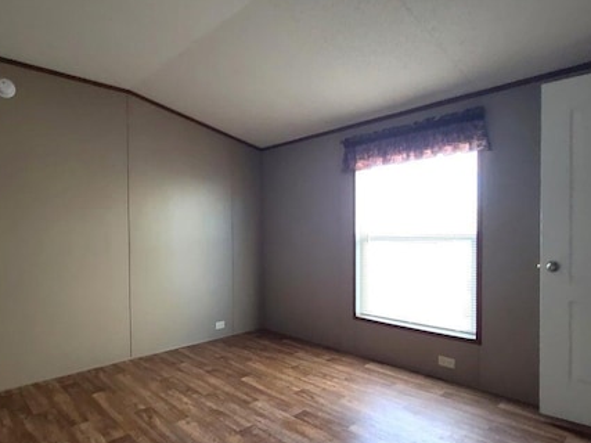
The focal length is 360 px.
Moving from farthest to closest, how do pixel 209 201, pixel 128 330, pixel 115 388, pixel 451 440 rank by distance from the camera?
pixel 209 201, pixel 128 330, pixel 115 388, pixel 451 440

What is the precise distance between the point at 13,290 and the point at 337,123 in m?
3.24

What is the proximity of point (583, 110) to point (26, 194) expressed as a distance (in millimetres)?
3874

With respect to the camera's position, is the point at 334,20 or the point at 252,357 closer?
the point at 334,20

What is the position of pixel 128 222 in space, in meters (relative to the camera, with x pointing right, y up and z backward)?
(-1.61, -0.01, -3.20)

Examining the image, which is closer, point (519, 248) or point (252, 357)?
point (519, 248)

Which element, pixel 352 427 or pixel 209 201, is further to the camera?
pixel 209 201

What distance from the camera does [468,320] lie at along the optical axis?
9.97 ft

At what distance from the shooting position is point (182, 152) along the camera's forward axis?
3.68m

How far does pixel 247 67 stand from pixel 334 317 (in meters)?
2.54

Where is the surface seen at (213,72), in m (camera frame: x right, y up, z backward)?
(-0.68, 1.19, -2.87)

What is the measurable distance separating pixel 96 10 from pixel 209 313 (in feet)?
9.63

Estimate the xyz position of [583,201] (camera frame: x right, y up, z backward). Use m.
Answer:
(1.69, 0.11, -2.42)

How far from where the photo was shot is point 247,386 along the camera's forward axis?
2690 mm

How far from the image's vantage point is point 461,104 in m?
3.08

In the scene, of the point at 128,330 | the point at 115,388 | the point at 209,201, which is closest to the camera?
the point at 115,388

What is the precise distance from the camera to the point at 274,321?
4.34 m

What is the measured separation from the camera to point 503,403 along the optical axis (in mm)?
2667

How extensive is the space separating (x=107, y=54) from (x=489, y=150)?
2.96 metres

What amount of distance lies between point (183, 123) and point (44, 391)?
2783 mm

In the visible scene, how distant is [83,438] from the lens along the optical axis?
1.87 meters

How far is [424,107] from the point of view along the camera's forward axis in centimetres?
324

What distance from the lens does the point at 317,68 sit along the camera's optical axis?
9.02ft
